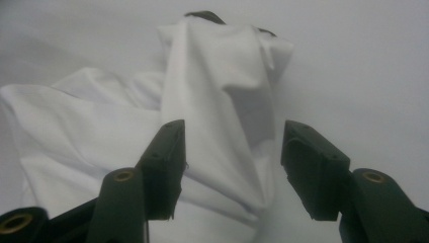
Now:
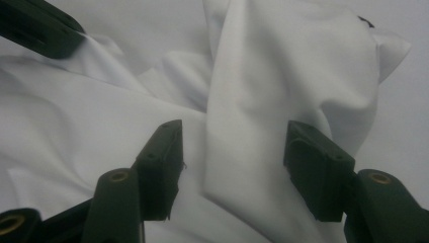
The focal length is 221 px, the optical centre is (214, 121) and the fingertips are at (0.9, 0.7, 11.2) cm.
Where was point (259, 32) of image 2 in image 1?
[194, 51]
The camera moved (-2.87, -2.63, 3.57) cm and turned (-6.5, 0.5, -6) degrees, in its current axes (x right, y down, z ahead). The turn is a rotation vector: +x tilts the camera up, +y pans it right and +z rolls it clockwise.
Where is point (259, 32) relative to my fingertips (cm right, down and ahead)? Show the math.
Same point in image 1: (194, 51)
Lens distortion: small
With the camera's turn undone = (194, 51) rotated by (6.5, -0.5, 6) degrees = (200, 20)
Parallax in x = 200 - 259 = -59 px
Pixels from centre = 200 - 214 = -14 px
Depth = (focal length * move right - pixels from centre * move ahead) / parallax = (221 * (-2.87) - (-14) * 3.57) / (-59) = (-634.27 - (-49.98)) / (-59) = -584.29 / (-59) = 9.9 cm
Right of the camera = (x - centre x) * depth / focal length = (259 - 214) * 9.9 / 221 = 2.0 cm
Down from the camera = (y - centre y) * depth / focal length = (32 - 121) * 9.9 / 221 = -4.0 cm
From the fingertips = (right, down, depth) - fingertips = (2.0, -4.0, 9.9) - (0.9, 0.7, 11.2) = (1.1, -4.7, -1.3) cm
Between the fingers? no
